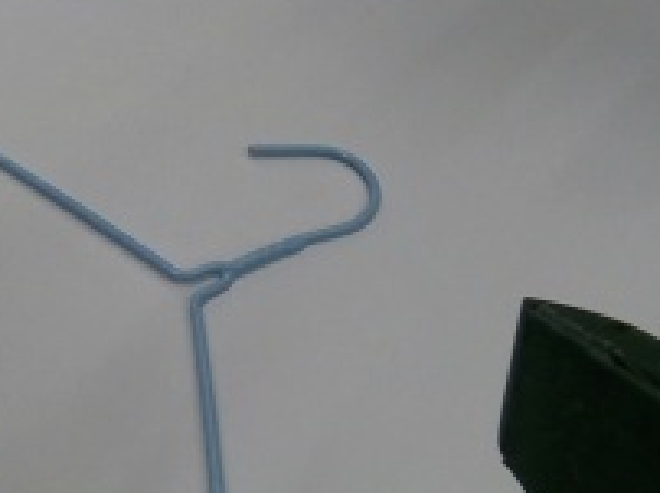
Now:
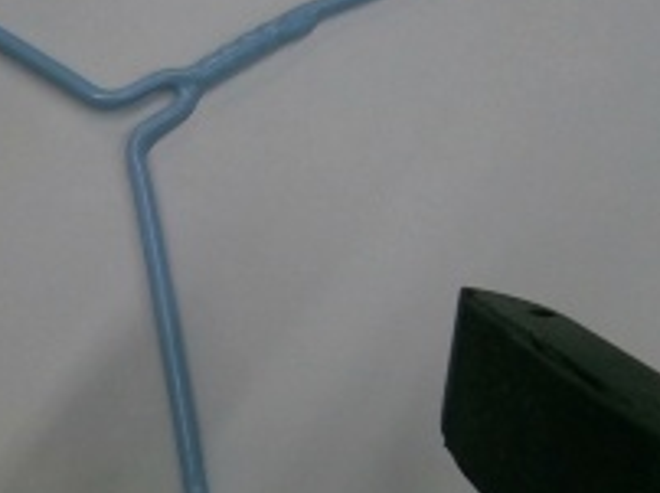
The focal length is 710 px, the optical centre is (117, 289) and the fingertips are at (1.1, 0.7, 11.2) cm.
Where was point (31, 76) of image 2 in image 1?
[136, 259]
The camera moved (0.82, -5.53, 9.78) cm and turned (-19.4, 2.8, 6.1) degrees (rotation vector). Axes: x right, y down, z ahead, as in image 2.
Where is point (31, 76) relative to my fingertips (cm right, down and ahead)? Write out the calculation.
Match in image 1: (136, 259)
Lens distortion: small
Without the rotation = (136, 259) rotated by (19.4, -2.8, -6.1) degrees = (84, 5)
Shift in y = 5 - 76 = -71 px
Pixels from centre = 5 - 289 = -284 px
Depth = (focal length * move down - pixels from centre * move ahead) / shift = (710 * (-5.53) - (-284) * 9.78) / (-71) = (-3926.3 - (-2777.52)) / (-71) = -1148.78 / (-71) = 16.2 cm
Right of the camera = (x - centre x) * depth / focal length = (31 - 117) * 16.2 / 710 = -2.0 cm
Down from the camera = (y - centre y) * depth / focal length = (76 - 289) * 16.2 / 710 = -4.9 cm
From the fingertips = (right, down, depth) - fingertips = (-2.0, -4.9, 16.2) - (1.1, 0.7, 11.2) = (-3.1, -5.6, 5.0) cm
Would closing now pinch that exact spot? no
